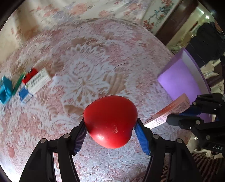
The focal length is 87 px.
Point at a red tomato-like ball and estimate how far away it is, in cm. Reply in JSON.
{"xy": [111, 123], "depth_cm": 8.3}
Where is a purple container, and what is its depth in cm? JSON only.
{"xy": [183, 81], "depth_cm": 18.2}
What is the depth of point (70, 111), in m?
0.184
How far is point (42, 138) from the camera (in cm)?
6.1
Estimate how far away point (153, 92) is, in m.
0.254
